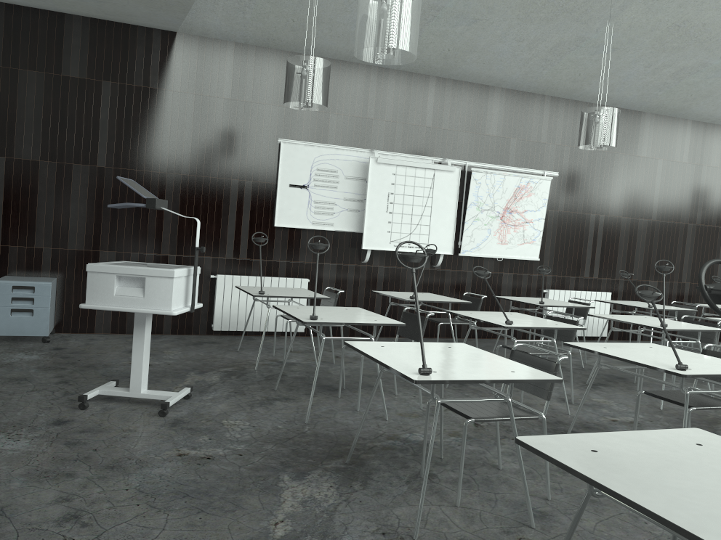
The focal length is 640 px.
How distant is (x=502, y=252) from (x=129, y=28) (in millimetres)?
5104

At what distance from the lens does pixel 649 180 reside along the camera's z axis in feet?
30.1

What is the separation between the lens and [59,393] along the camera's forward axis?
439 centimetres

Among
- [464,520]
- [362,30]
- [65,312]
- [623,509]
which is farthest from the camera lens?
[65,312]

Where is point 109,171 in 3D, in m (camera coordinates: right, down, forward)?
(-2.62, -1.03, 6.70)

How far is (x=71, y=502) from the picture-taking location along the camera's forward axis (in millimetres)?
2719

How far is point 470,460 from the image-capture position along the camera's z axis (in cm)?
361

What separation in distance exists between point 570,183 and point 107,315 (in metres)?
6.06

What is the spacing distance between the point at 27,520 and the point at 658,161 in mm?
9055

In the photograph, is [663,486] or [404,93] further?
[404,93]

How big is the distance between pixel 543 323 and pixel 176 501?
10.0 feet

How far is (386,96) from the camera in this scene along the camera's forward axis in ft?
25.4

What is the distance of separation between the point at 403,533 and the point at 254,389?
2422mm

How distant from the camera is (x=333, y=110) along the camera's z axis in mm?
7520

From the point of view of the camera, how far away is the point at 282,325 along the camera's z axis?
7.39 meters

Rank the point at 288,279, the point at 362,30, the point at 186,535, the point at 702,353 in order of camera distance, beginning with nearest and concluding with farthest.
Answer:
1. the point at 186,535
2. the point at 362,30
3. the point at 702,353
4. the point at 288,279

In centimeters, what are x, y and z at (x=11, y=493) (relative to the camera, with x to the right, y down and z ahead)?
(-150, 96, 277)

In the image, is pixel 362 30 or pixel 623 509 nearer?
pixel 623 509

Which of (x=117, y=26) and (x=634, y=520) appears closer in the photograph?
(x=634, y=520)

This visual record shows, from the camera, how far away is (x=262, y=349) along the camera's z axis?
21.5 ft

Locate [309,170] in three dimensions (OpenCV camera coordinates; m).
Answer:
(-0.58, -1.15, 7.41)

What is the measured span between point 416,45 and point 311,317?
1762mm

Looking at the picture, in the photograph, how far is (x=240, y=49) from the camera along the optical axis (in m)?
7.13
